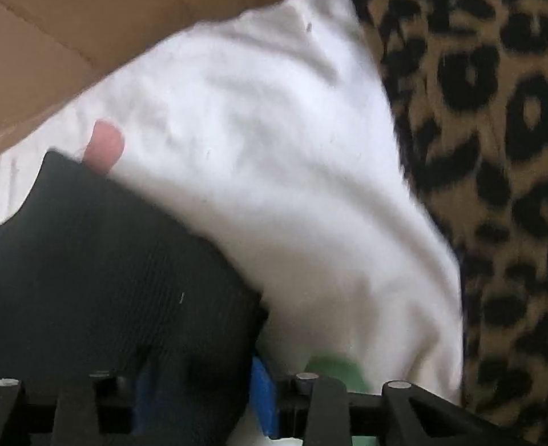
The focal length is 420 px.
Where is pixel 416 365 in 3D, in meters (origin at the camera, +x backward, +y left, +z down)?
(-0.154, -0.058, 0.054)

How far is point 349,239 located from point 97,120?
23.4cm

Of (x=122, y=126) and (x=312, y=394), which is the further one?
(x=122, y=126)

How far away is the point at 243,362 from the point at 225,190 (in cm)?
10.4

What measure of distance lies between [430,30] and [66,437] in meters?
0.160

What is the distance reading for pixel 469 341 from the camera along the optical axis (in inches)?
5.56

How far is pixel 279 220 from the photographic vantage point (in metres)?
0.211

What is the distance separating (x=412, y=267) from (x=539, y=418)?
82 millimetres

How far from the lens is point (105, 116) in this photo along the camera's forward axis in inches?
12.37

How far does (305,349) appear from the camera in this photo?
175 millimetres

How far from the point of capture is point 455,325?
0.156 metres

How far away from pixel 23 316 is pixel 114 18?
25.6 centimetres

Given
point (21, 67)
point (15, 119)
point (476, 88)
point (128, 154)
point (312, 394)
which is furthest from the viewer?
point (15, 119)

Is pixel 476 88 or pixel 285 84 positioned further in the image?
pixel 285 84

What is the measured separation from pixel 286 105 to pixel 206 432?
175mm

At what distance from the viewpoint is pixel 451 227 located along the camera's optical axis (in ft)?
0.453

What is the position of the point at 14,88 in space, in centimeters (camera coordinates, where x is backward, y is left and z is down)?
(-38.2, 27.3, -15.2)

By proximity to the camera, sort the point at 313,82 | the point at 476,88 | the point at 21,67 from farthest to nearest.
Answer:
the point at 21,67
the point at 313,82
the point at 476,88

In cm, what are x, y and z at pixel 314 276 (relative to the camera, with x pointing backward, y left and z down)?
(-19.0, -1.8, 2.4)

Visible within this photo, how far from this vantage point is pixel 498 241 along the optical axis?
12.8 centimetres

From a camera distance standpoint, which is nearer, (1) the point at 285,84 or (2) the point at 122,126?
(1) the point at 285,84

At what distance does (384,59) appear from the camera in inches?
5.84

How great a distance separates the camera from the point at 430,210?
14.3 cm
